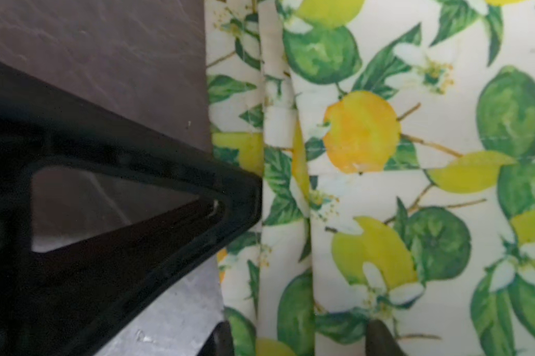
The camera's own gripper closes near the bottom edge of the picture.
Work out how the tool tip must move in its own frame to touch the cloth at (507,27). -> 5.7 cm right; 7.1 cm up; 3.4 cm forward
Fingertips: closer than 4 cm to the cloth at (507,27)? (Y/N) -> N
